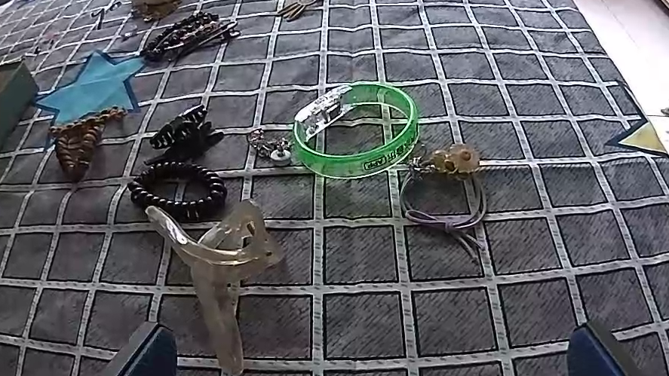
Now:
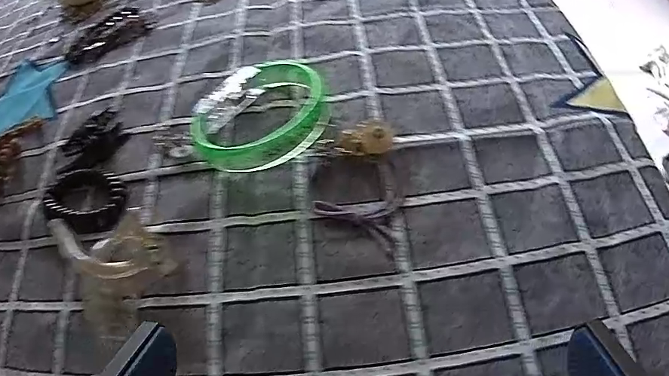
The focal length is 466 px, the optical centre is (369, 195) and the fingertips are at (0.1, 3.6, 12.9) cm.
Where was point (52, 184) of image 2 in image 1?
[140, 174]
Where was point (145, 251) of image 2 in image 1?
[260, 242]
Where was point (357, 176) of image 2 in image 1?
[444, 191]
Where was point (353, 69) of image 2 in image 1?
[435, 96]
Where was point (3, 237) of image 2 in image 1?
[83, 220]
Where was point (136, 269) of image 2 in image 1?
[247, 258]
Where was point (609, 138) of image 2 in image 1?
[653, 175]
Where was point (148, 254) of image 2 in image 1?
[262, 245]
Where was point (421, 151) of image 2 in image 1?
[499, 174]
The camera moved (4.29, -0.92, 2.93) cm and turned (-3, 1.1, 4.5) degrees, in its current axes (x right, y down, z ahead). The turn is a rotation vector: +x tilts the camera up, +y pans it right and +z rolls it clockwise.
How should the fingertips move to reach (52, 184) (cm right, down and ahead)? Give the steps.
In image 1: (140, 174)
Lens distortion: too large to triangulate
Depth by eye ≈ 23.4 cm
Right of the camera ≈ -19.2 cm
Down from the camera ≈ -0.7 cm
From the fingertips = (right, down, depth) − fingertips = (-19.2, -0.7, 23.4) − (0.1, 3.6, 12.9) = (-19.3, -4.3, 10.5) cm
Is that point where the fingertips would close? no
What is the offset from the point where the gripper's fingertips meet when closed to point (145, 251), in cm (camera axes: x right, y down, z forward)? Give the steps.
In image 1: (260, 242)
Lens distortion: too large to triangulate
Depth by eye ≈ 19.2 cm
Right of the camera ≈ -10.1 cm
Down from the camera ≈ 2.5 cm
From the fingertips = (right, down, depth) − fingertips = (-10.1, 2.5, 19.2) − (0.1, 3.6, 12.9) = (-10.2, -1.1, 6.3) cm
Is that point where the fingertips would close? no
